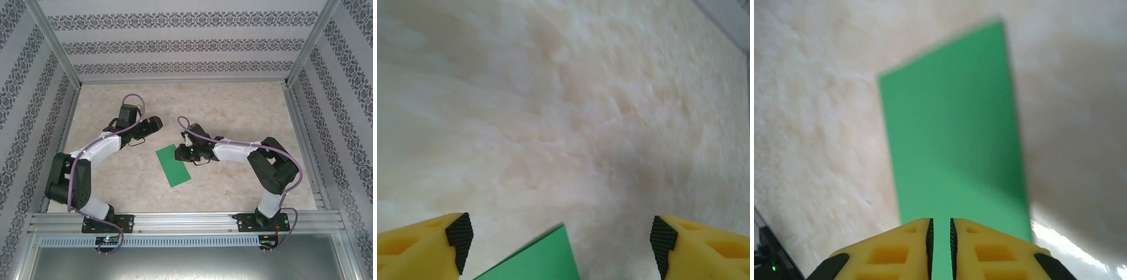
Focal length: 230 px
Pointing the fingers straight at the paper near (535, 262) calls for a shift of 0.023 m to the left and 0.111 m down.
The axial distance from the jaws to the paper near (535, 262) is 0.064 m.
